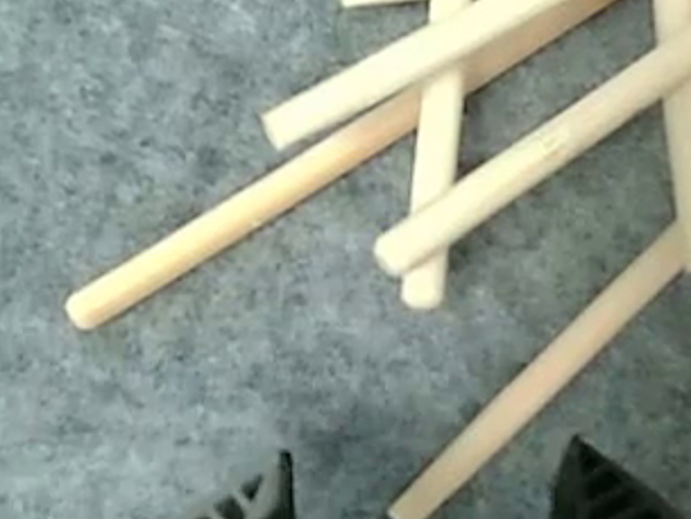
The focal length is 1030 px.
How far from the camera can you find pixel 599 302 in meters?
0.120

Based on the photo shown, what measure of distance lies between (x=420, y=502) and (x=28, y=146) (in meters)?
0.062

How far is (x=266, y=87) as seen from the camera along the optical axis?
124mm

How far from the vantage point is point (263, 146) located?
4.85 inches

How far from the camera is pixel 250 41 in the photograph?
0.124m

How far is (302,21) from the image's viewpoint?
0.409ft

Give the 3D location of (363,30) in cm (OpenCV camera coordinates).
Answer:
(0.2, -2.7, 12.5)

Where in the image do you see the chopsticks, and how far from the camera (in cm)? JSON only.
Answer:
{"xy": [676, 37], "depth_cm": 11.2}

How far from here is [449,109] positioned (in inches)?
4.39

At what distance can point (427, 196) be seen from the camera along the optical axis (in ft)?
0.364

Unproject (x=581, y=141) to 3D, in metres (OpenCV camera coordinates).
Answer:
(0.025, -0.012, 0.108)

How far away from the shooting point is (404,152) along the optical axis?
0.124 m

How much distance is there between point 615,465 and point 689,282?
3.0 cm

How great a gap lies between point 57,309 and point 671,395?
74 mm

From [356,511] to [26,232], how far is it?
0.051 meters
